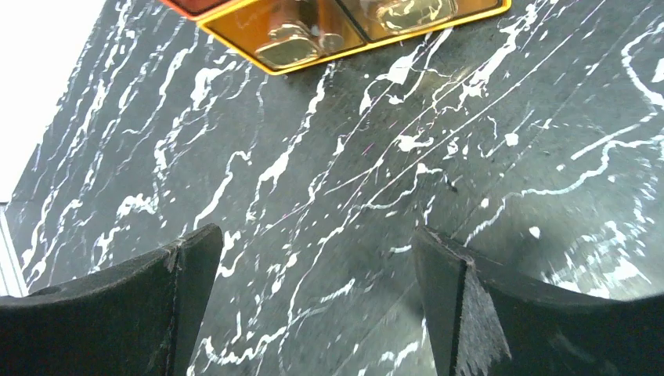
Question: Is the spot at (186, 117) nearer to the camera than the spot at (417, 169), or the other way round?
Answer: That's the spot at (417, 169).

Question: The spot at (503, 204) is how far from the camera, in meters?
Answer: It's about 0.175 meters away.

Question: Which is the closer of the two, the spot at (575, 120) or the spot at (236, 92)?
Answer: The spot at (575, 120) is closer to the camera.

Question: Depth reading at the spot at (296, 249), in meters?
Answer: It's roughly 0.233 meters from the lens.

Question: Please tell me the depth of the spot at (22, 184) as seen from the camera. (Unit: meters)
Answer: The camera is 0.479 meters from the spot at (22, 184).

